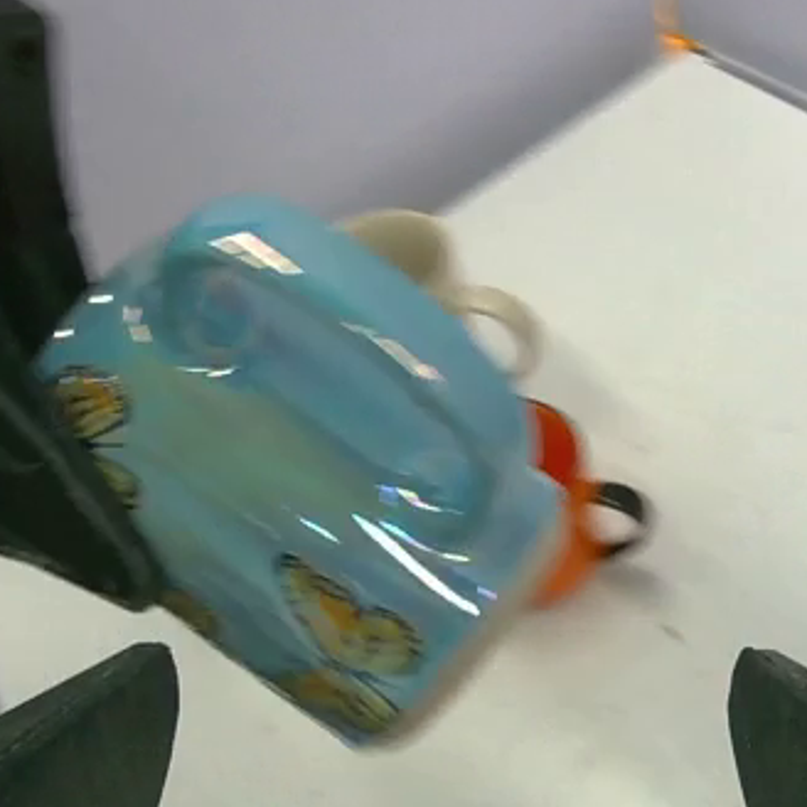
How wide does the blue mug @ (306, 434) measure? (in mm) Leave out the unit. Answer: 110
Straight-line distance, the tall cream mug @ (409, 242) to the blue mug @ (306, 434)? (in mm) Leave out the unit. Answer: 381
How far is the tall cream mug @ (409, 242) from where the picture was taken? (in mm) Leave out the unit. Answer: 545
